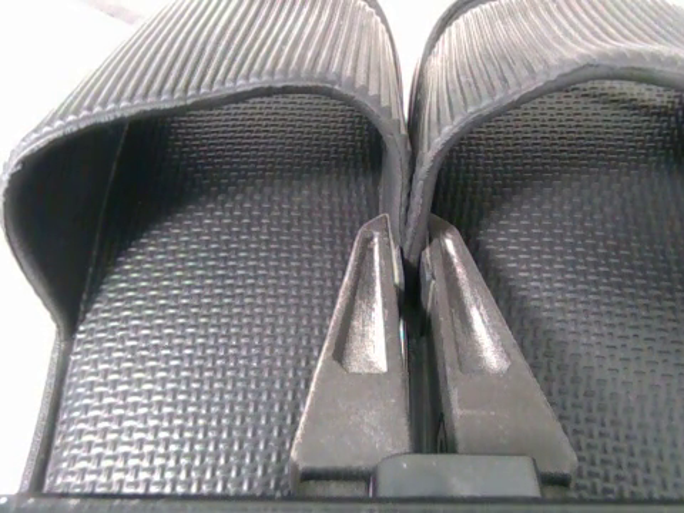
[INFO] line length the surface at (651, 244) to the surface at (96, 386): 150 mm
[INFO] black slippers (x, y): (205, 328)
